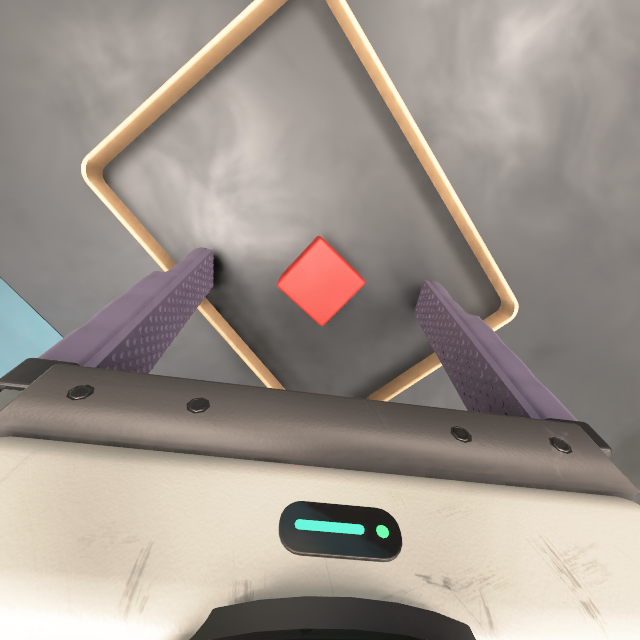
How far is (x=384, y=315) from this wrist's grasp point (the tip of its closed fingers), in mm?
50

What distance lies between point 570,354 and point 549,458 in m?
0.204

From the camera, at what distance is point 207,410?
70 millimetres

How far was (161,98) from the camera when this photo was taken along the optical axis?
17.1 cm

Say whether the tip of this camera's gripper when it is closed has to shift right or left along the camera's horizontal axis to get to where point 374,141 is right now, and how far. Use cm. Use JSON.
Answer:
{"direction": "right", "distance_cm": 3.2}

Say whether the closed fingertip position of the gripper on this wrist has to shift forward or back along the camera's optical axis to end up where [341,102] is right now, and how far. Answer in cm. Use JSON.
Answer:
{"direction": "back", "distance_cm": 2.3}

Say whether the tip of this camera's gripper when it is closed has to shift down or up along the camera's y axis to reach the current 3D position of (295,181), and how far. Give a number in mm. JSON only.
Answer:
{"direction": "up", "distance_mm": 58}

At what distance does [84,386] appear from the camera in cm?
7.0

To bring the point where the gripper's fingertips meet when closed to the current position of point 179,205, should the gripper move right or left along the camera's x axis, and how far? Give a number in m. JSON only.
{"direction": "left", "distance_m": 0.082}

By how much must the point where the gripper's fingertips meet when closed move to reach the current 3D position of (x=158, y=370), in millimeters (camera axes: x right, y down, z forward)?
(-109, 57, 20)

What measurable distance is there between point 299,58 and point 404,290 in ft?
0.469

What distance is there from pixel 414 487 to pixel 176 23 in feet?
0.765

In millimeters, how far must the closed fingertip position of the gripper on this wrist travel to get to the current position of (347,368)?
65

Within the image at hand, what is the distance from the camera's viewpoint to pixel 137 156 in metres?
0.189

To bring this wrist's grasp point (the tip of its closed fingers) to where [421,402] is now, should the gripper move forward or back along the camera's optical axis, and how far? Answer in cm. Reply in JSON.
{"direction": "forward", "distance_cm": 3.3}

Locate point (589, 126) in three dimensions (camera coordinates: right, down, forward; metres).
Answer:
(0.156, -0.112, 0.192)

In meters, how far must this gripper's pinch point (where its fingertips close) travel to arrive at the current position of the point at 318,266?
0.028

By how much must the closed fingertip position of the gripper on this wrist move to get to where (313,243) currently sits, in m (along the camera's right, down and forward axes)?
(-0.002, -0.018, -0.029)

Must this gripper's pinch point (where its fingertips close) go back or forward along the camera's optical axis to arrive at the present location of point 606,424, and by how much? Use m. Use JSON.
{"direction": "forward", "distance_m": 0.044}

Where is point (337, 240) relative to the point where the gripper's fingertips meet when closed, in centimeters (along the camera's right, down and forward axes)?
(1.2, -2.6, -0.1)
